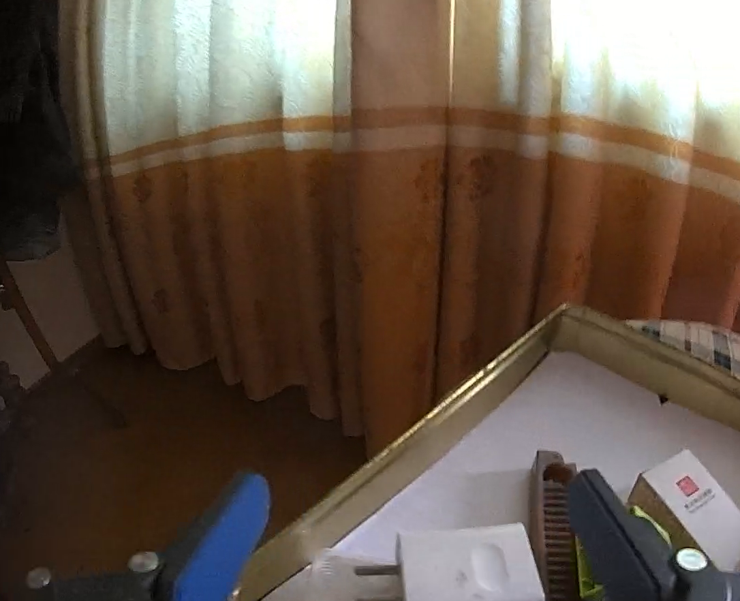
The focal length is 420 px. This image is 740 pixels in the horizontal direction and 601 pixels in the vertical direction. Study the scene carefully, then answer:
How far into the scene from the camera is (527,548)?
11.8 centimetres

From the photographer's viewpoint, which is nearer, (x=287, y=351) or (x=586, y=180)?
(x=586, y=180)

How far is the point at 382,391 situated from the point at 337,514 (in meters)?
0.636

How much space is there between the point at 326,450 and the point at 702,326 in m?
0.861

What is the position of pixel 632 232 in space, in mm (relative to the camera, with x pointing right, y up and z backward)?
(405, 121, -556)

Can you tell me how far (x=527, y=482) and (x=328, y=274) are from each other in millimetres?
678

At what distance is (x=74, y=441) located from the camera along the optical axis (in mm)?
1034

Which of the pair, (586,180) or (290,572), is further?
(586,180)

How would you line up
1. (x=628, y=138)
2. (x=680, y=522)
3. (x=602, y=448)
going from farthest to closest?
(x=628, y=138), (x=602, y=448), (x=680, y=522)

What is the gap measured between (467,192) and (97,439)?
1230mm

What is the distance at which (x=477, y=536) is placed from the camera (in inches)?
4.85

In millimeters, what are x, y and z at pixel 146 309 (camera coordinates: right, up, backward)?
(-711, -4, -1190)

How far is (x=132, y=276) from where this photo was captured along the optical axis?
1.157 meters

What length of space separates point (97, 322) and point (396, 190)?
134.3 centimetres

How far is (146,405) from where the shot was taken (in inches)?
45.99

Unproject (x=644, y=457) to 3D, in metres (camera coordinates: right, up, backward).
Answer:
(0.165, -0.091, -0.198)

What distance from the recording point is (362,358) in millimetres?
765

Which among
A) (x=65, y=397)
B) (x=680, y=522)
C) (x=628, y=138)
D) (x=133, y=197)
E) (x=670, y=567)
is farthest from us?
(x=65, y=397)

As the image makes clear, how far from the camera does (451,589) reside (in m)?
0.106

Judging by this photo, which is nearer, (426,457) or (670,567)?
(670,567)

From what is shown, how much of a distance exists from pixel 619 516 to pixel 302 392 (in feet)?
3.704

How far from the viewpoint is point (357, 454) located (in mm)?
955

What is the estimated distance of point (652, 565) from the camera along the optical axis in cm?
5.4
